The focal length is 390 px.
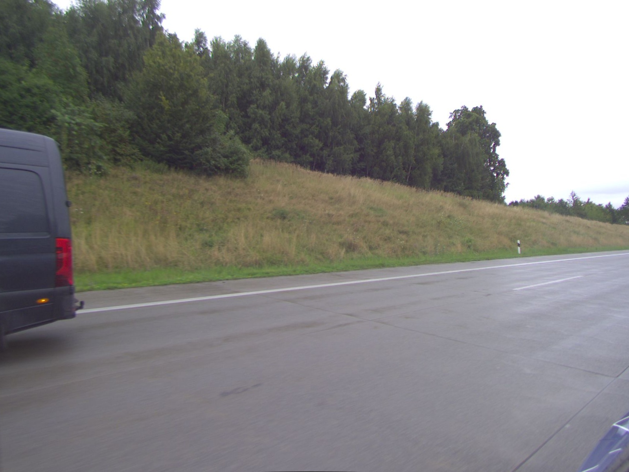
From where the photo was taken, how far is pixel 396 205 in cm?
3343

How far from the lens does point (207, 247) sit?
1677cm

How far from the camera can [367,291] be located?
9.94 m

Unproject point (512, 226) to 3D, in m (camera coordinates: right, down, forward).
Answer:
(19.73, -0.87, 38.98)

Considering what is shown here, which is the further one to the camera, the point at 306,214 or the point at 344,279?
the point at 306,214

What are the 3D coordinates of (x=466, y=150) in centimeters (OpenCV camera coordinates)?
(2432, -1315, 6245)

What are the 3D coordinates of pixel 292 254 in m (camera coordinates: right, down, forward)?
(-1.01, 0.83, 17.98)

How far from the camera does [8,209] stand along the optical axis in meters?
4.30

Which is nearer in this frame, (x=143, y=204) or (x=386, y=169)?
(x=143, y=204)

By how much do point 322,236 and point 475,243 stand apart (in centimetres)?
1525

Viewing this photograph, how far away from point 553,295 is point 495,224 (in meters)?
32.2

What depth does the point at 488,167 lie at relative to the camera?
225ft

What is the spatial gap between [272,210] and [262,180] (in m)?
4.31

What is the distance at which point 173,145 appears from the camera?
951 inches

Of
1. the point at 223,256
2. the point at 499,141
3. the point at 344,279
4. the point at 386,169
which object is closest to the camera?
the point at 344,279

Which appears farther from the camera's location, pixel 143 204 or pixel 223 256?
pixel 143 204

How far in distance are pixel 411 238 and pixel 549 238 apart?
23.7 meters

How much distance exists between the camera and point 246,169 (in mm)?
26718

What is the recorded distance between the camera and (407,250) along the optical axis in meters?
24.7

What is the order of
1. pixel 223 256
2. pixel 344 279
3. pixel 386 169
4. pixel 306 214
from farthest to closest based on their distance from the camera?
pixel 386 169 > pixel 306 214 > pixel 223 256 > pixel 344 279

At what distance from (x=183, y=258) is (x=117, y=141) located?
432 inches

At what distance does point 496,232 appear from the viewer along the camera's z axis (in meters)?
35.9

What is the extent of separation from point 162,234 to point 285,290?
8.44 m
